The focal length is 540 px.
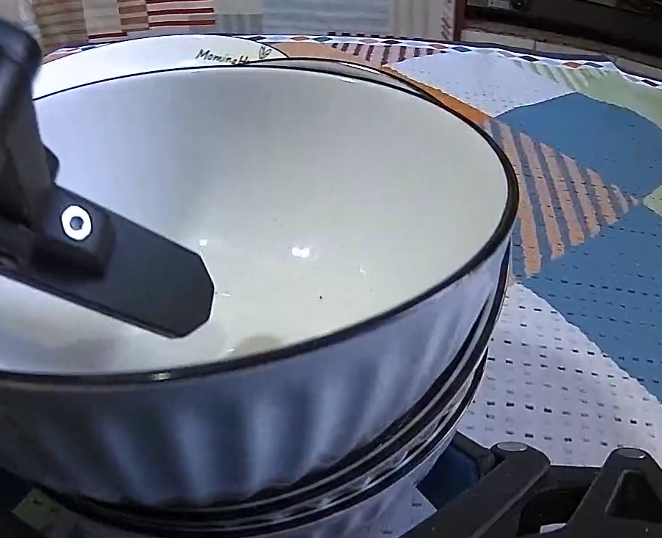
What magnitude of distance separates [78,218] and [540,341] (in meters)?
0.175

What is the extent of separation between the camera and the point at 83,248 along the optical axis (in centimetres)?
9.0

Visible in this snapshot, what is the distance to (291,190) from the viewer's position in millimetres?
152

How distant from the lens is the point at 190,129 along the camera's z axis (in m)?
0.143

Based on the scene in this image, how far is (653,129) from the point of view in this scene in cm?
37.1

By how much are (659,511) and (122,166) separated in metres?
0.148

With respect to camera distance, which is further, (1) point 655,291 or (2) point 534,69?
(2) point 534,69

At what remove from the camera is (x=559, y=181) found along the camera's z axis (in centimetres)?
30.1

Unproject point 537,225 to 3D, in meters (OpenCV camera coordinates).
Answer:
(0.106, -0.023, 0.266)

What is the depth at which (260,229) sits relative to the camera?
157mm

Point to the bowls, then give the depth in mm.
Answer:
(267, 371), 56 mm

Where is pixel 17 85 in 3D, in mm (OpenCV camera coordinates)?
(-37, -23, 57)

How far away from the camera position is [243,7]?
117.7cm

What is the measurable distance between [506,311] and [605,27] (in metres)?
1.205

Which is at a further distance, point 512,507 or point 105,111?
point 105,111

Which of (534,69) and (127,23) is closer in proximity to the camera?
(534,69)

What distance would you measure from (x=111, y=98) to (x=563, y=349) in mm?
181

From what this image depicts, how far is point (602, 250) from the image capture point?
0.250 m
